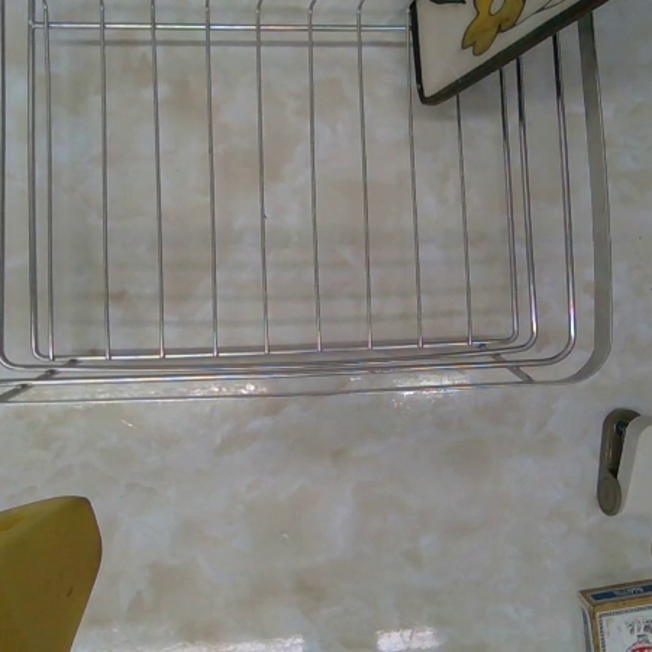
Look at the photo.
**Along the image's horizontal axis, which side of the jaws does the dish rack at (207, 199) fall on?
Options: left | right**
left

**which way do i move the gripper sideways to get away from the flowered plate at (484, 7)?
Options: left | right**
left

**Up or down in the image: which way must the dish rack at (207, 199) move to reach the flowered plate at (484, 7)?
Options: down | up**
up

